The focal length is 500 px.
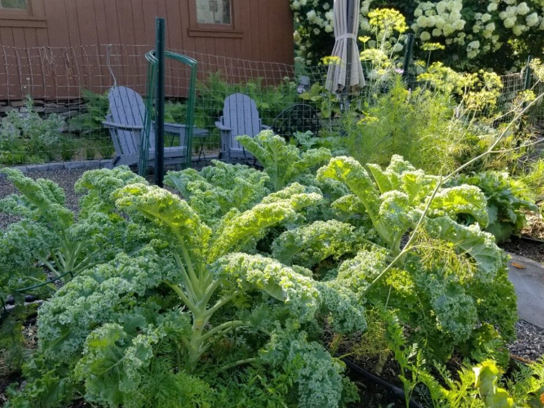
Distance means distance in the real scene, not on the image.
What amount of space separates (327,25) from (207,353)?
8.81 meters

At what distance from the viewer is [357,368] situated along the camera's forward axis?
2.29 meters

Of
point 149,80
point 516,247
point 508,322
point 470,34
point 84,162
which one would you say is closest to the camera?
point 508,322

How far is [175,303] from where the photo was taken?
2.17m

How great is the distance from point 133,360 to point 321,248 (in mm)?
1138

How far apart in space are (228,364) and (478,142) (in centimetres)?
375

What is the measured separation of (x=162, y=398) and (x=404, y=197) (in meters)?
1.38

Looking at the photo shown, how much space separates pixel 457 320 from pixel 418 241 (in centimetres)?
41

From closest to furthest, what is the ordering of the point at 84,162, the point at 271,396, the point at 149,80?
the point at 271,396 < the point at 149,80 < the point at 84,162

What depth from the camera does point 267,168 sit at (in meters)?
3.25

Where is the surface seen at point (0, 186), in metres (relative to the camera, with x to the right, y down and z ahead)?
(-2.92, -0.19, 5.41)

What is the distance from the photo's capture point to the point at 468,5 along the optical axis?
9575 millimetres

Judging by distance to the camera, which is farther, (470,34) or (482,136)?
(470,34)

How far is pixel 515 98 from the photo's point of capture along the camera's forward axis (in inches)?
247

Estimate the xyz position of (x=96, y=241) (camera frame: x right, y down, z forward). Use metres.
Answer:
(-0.75, 0.16, 2.14)

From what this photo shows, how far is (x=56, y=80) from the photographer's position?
25.6 ft

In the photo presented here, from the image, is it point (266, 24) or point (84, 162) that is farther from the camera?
point (266, 24)

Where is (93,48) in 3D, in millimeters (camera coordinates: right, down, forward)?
(-2827, -2474, 7984)

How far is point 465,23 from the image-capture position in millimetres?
9125

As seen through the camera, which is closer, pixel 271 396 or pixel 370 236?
pixel 271 396

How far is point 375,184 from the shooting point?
3393 mm

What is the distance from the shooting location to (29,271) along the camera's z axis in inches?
90.9

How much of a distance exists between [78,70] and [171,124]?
249 centimetres
